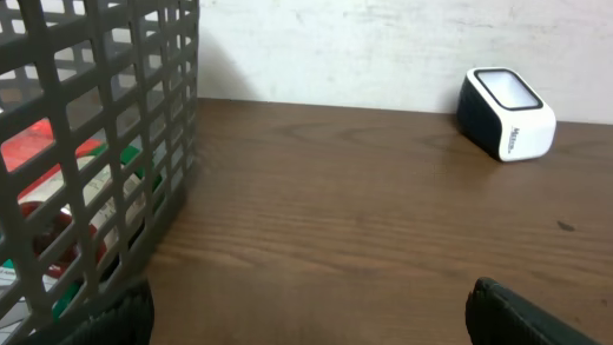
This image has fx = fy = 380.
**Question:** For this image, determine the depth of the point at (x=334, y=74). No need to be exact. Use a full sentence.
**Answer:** The distance from the camera to the point at (x=334, y=74) is 0.59 m.

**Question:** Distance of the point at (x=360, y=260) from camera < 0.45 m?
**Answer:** yes

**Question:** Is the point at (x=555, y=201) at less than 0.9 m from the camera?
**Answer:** yes

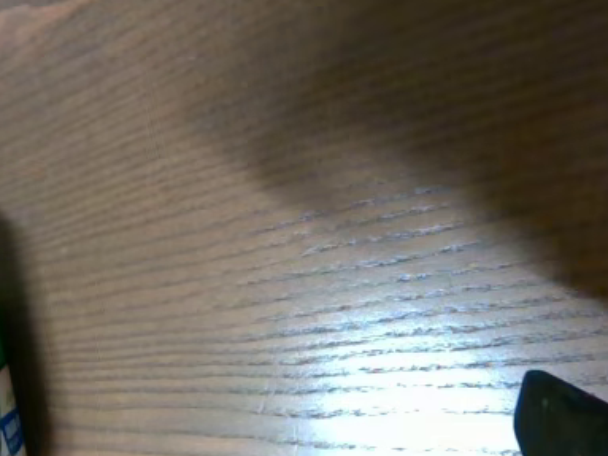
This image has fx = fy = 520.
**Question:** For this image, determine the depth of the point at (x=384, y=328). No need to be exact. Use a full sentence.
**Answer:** The distance from the camera to the point at (x=384, y=328) is 0.15 m.

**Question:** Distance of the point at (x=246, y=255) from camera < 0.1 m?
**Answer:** no

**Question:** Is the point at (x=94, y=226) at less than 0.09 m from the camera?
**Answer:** no

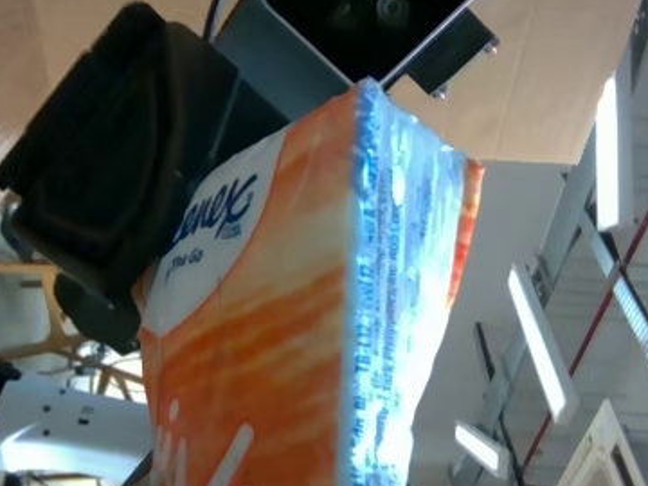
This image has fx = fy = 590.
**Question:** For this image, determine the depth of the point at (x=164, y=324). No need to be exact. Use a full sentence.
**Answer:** The distance from the camera to the point at (x=164, y=324) is 0.07 m.

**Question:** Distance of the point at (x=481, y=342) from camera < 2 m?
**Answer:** no

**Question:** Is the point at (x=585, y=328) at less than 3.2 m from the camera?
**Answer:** no

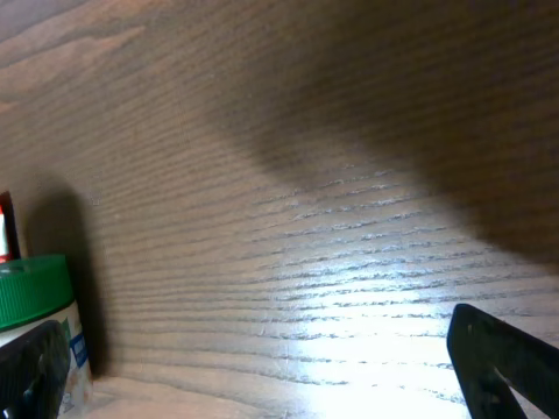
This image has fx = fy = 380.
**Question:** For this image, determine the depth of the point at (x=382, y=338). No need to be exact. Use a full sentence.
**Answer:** The distance from the camera to the point at (x=382, y=338) is 0.14 m.

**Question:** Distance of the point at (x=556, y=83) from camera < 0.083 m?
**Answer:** no

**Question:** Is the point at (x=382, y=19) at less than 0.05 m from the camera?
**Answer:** no

